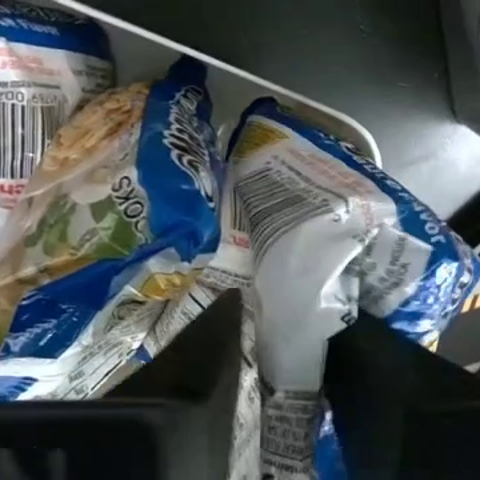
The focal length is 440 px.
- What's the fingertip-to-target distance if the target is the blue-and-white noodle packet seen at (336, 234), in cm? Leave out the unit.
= 3.7
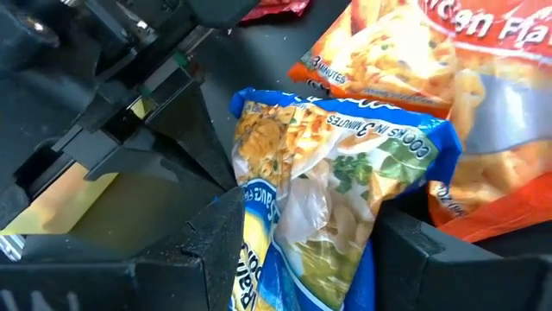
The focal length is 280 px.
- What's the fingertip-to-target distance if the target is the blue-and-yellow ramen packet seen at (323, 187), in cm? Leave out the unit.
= 2.2
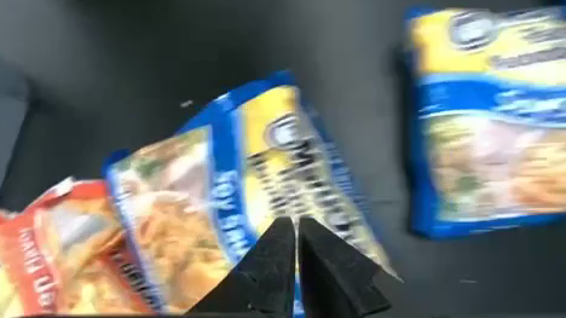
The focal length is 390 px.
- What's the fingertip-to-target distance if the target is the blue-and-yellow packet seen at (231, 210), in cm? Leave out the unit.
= 9.0
